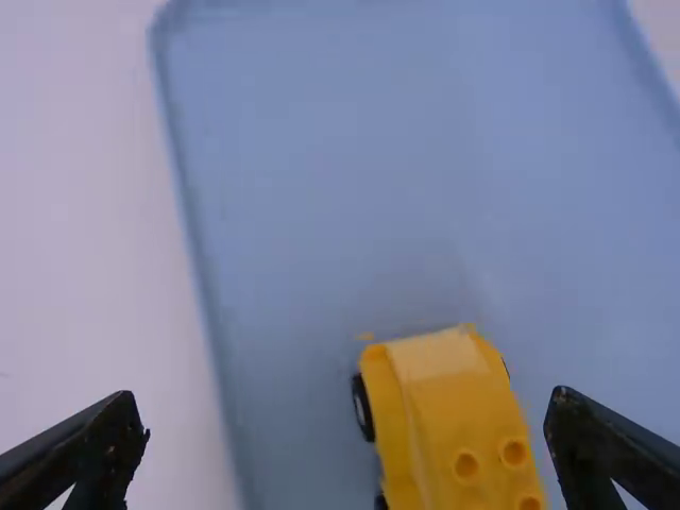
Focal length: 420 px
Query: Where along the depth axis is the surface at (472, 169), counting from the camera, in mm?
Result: around 217 mm
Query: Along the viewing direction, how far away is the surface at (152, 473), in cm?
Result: around 17.2 cm
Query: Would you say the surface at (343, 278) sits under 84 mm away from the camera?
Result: no
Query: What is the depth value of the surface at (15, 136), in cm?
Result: around 20.3 cm
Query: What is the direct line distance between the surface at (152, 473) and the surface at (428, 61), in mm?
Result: around 244 mm
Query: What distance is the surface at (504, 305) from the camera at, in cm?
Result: around 20.0 cm
